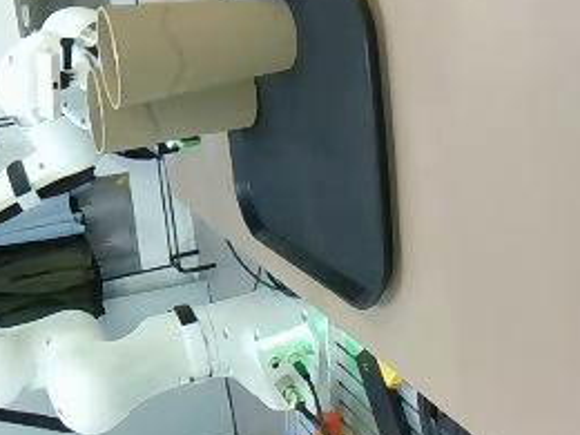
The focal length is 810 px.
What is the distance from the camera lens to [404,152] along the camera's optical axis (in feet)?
1.801

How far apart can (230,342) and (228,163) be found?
0.991 ft

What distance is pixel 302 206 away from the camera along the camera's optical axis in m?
0.728

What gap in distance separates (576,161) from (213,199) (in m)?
0.692

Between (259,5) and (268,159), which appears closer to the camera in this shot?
(259,5)

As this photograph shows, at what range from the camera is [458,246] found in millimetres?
504

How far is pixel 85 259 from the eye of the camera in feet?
13.738

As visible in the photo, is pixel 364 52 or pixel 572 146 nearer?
pixel 572 146

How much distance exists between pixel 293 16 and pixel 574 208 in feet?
1.139

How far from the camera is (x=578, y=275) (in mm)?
397

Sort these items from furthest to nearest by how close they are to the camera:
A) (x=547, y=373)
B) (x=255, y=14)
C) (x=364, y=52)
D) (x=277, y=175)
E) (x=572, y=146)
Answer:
(x=277, y=175)
(x=255, y=14)
(x=364, y=52)
(x=547, y=373)
(x=572, y=146)

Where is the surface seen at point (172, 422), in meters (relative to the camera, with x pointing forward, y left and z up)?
(4.693, 0.686, -1.227)

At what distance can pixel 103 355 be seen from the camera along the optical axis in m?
1.028

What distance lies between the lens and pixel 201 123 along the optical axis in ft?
2.541

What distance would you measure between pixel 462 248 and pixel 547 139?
0.118 m

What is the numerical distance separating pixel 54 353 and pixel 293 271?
1.384 ft

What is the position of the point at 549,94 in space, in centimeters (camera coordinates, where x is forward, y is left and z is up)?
(39.3, -13.2, 6.2)

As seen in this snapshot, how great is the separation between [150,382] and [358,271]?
52.1 centimetres

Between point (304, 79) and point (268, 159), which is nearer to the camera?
point (304, 79)

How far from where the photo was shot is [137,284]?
4580 mm

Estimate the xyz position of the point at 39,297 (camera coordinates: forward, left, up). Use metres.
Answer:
(4.073, 1.307, -0.418)

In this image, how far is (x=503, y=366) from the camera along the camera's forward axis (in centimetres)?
47.5

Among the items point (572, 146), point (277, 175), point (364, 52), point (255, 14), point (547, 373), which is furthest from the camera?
point (277, 175)
